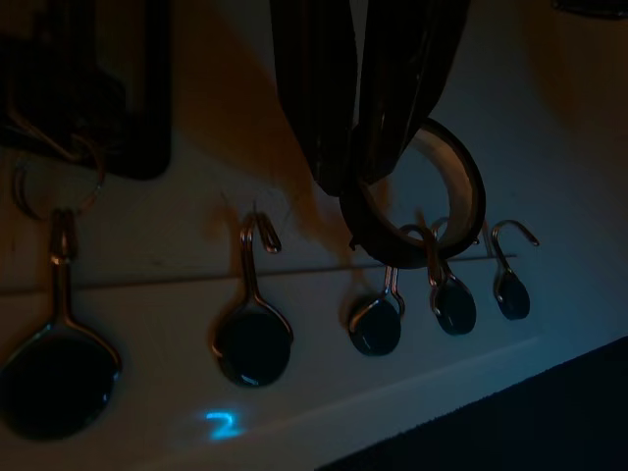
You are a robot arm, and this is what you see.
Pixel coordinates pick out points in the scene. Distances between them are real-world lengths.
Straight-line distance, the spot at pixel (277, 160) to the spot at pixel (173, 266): 4.8 cm.
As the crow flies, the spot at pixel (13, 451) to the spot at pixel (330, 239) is 10.0 cm.
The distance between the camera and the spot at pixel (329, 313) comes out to 13.1 cm.
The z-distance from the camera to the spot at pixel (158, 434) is 9.9 cm.
